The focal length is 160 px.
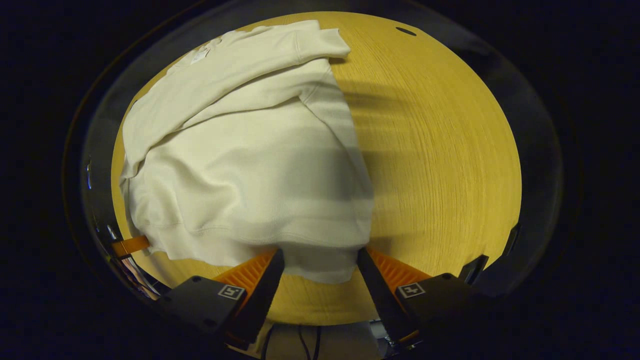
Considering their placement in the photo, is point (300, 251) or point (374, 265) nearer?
point (374, 265)

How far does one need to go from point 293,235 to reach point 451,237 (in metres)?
0.184

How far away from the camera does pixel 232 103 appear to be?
12.5 centimetres

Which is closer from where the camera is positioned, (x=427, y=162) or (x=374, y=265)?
(x=374, y=265)

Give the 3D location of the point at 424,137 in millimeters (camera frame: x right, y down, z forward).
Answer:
(111, -58, 138)

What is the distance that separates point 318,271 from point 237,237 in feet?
0.289

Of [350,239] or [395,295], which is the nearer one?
[395,295]

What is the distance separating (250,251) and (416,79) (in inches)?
12.15

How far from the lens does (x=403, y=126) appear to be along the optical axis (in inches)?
5.47

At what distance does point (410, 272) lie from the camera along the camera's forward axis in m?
0.088

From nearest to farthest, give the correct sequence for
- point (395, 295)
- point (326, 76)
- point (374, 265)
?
1. point (395, 295)
2. point (374, 265)
3. point (326, 76)

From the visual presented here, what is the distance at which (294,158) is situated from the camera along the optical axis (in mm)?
135

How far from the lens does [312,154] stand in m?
0.136

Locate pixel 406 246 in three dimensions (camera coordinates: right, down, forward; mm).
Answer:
(88, 73, 136)

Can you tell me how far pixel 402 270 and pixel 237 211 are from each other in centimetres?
15.2

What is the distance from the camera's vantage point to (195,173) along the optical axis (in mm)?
126

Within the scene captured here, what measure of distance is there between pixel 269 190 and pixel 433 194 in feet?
0.532

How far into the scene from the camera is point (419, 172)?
0.138 meters

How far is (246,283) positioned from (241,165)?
0.111m

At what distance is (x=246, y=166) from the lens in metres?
0.131

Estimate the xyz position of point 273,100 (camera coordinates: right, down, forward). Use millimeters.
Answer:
(-47, -93, 131)

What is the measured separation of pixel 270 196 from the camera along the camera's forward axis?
5.15 inches

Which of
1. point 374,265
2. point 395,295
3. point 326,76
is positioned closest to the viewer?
point 395,295
